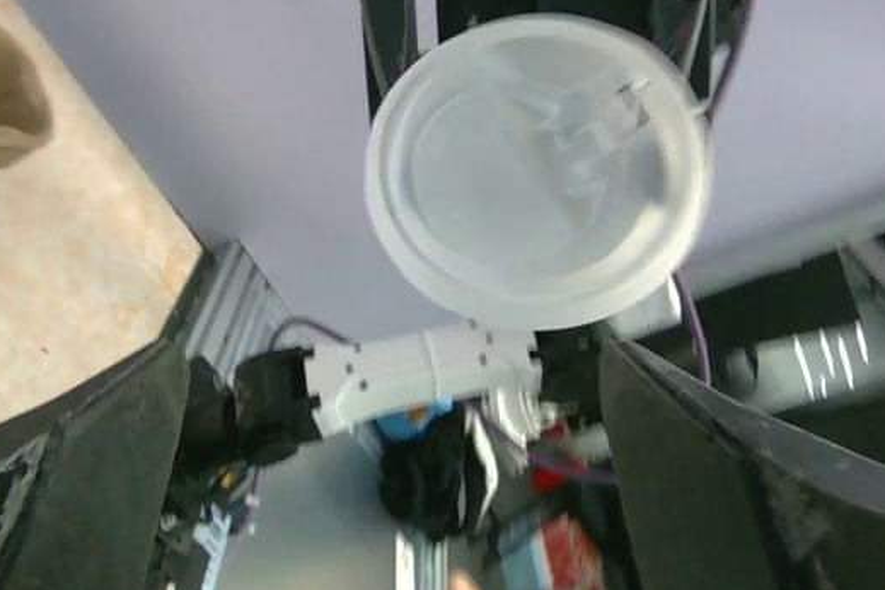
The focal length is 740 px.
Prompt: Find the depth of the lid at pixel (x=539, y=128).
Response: 19.8 centimeters

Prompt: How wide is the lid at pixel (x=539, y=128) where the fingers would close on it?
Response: 9.0 centimeters

